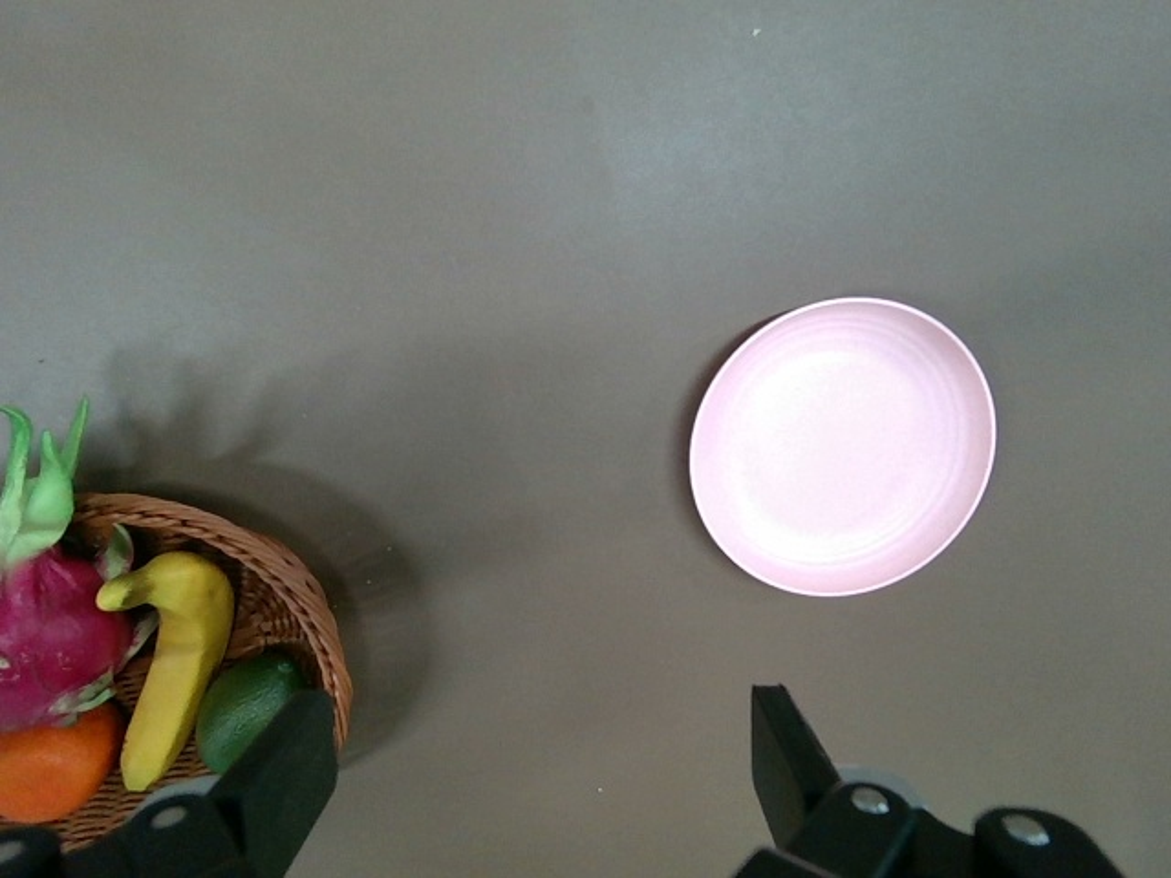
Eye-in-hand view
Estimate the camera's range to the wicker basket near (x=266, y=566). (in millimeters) It's 409 mm away.
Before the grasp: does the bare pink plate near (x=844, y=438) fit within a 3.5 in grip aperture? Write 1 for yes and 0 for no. 0
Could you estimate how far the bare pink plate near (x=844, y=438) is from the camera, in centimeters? The depth is 46.5 cm.
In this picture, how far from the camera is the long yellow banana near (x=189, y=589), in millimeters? That's 406 mm.
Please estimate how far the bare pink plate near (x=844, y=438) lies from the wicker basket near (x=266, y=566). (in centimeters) Best guess: 36.7 cm.
